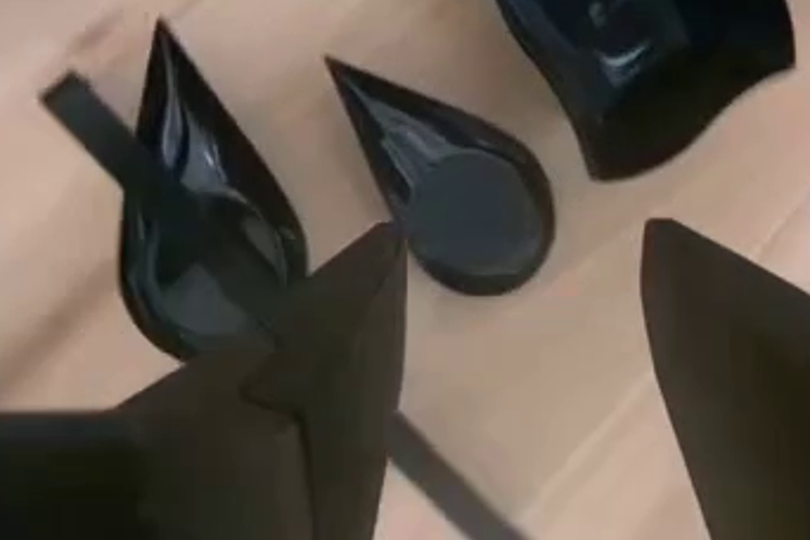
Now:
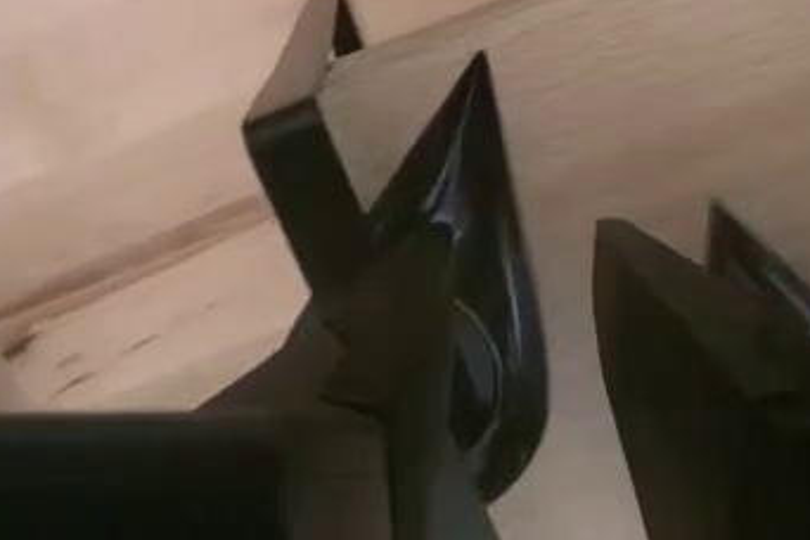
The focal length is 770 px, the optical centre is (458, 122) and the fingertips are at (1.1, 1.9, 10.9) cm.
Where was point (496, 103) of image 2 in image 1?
[183, 49]
